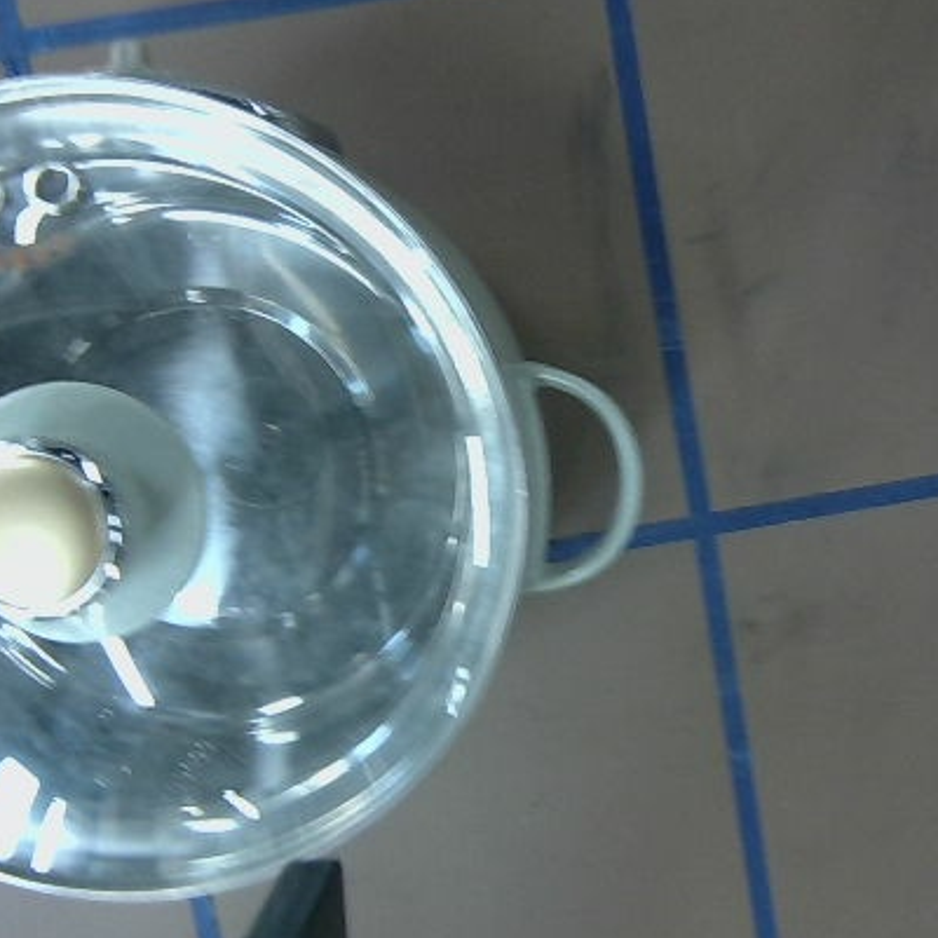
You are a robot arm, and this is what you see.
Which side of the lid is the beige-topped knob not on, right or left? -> right
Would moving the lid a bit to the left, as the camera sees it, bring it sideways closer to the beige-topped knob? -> yes
